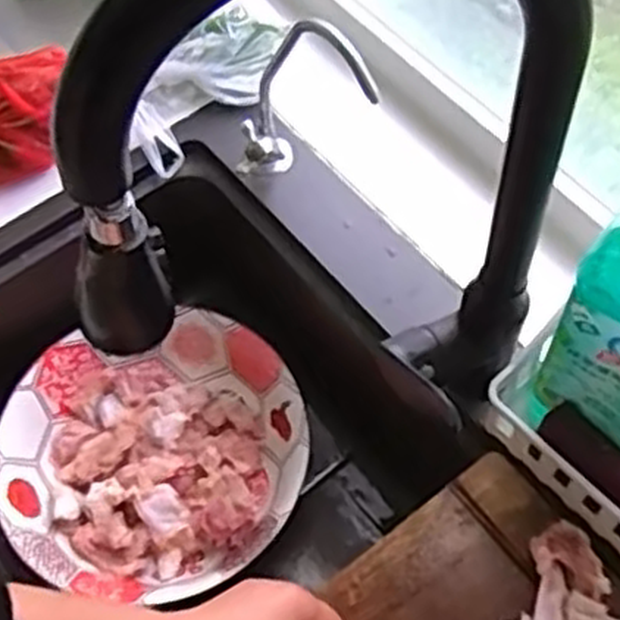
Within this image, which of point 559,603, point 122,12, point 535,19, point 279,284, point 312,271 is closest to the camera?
point 122,12

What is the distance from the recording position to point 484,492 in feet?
2.031

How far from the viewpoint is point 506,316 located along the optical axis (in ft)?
1.827

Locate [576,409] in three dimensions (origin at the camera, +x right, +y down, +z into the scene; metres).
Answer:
(0.169, 0.063, 0.564)

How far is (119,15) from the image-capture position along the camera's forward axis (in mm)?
292

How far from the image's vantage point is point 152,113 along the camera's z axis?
77.9 cm

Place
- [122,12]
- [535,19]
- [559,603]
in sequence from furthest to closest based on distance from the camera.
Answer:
[559,603]
[535,19]
[122,12]

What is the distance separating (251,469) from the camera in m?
0.806

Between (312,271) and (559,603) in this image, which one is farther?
(312,271)

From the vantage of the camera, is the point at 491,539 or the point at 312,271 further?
the point at 312,271

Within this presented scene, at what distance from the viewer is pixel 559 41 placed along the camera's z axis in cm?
36.9

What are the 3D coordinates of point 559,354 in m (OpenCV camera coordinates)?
(0.154, 0.027, 0.547)

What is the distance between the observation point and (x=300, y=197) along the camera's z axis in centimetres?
75.7

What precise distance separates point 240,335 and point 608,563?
0.376 m

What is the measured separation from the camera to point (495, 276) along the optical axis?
0.538 metres

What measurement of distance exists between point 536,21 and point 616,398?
0.855 ft

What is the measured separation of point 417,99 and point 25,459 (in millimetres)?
486

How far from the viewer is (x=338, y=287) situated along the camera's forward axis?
2.402 ft

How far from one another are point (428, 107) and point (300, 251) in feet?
0.716

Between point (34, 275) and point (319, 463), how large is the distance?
1.010ft

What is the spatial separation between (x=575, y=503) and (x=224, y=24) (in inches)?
18.22

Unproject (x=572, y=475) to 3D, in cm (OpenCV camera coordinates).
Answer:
(17.0, 10.7, 57.6)

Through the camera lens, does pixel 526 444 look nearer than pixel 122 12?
No
